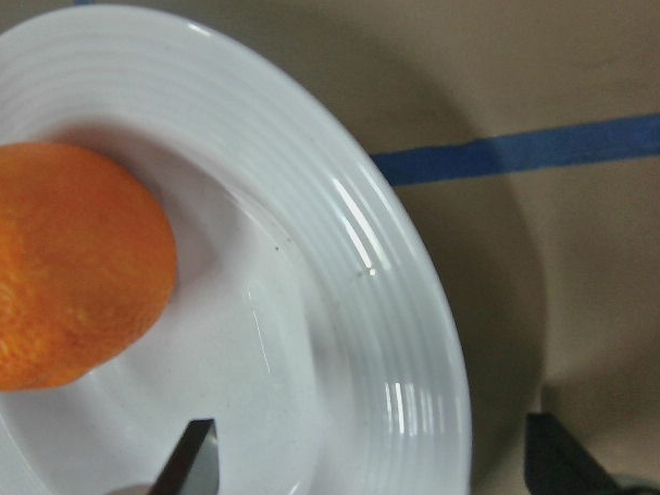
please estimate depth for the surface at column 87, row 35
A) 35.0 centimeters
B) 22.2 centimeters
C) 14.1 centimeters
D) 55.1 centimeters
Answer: C
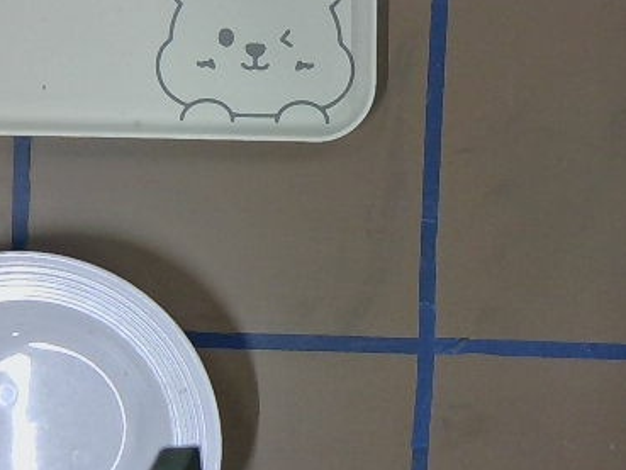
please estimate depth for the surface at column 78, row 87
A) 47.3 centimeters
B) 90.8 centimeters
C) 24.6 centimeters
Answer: A
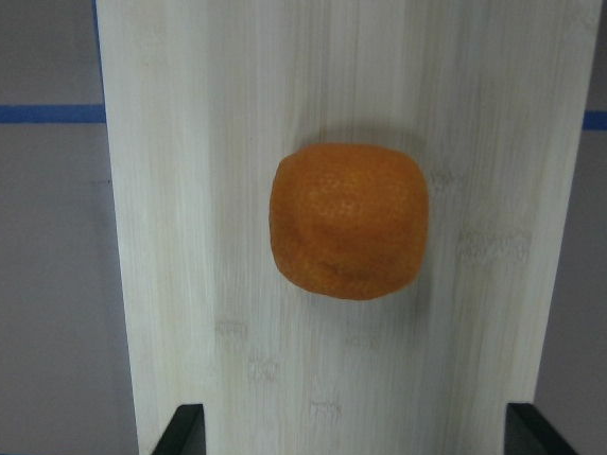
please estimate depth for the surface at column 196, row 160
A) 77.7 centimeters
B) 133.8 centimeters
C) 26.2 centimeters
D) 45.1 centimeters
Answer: C
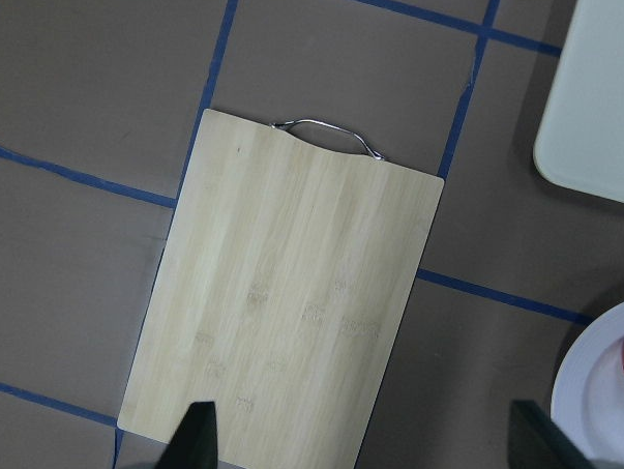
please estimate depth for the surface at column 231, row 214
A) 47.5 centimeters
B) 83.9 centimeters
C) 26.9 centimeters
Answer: A
